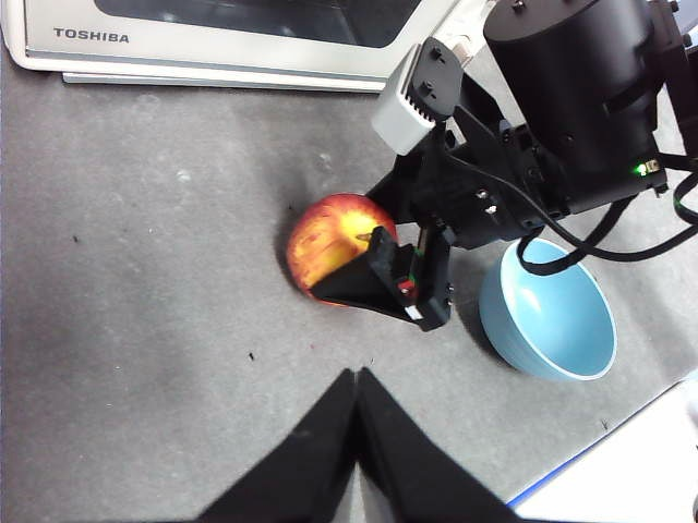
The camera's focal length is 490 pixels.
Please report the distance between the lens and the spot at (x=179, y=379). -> 11.3 inches
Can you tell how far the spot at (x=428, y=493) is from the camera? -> 2.7 inches
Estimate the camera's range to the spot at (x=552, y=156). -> 10.0 inches
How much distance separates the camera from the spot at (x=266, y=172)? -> 15.2 inches
